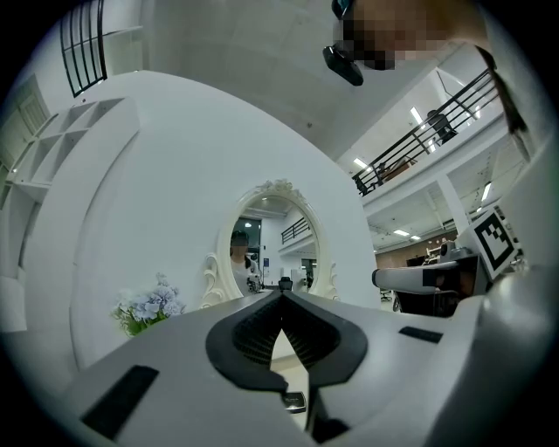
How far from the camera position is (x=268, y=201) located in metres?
0.688

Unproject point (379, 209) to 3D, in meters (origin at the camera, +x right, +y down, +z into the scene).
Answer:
(2.250, -0.363, 2.534)

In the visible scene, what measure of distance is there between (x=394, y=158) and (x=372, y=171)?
0.680 m

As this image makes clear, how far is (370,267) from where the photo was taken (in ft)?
2.877

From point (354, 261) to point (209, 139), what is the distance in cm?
121.0

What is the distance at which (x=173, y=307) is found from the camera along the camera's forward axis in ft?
0.773

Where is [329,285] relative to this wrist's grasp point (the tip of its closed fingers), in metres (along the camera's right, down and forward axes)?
(0.245, 0.253, 0.494)

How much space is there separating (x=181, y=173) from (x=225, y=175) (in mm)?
224

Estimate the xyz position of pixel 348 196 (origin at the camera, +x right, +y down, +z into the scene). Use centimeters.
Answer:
(60.6, -25.0, 107.1)

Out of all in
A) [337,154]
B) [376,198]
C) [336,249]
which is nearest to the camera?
[336,249]

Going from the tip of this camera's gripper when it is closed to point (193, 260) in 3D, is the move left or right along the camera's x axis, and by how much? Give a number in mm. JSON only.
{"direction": "left", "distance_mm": 332}

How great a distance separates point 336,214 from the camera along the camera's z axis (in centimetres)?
87.1

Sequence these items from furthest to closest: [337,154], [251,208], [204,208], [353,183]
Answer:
[337,154] → [353,183] → [251,208] → [204,208]

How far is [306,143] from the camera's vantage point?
3.665 feet

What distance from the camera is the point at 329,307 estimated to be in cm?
6.9

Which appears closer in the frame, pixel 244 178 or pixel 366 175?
pixel 244 178

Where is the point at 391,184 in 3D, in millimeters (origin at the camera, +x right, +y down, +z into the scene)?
(2367, -857, 2215)

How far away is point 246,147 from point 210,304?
33.47 inches

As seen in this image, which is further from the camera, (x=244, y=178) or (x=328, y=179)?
(x=328, y=179)

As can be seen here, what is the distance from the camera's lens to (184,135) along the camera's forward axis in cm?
60.8

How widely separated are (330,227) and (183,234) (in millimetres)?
767

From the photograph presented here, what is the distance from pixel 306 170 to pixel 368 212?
8.804ft

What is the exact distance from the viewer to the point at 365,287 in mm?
764

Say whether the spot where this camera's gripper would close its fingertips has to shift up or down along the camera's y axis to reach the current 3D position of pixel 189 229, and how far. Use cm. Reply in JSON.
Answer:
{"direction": "up", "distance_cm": 3.7}

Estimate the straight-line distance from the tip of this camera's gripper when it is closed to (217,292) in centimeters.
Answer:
41.8

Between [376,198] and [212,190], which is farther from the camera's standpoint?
[376,198]

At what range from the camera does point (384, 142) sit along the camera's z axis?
3178 millimetres
